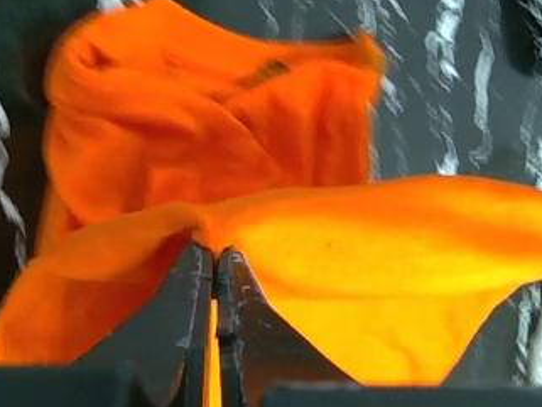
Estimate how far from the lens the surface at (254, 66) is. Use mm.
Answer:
304 millimetres
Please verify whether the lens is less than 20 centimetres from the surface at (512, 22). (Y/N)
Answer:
N
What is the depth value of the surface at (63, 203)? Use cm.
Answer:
25.2 centimetres
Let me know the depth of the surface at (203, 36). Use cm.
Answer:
28.6 centimetres
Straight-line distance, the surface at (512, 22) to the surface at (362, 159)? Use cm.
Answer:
19.4 centimetres
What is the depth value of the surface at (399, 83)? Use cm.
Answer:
38.8 centimetres
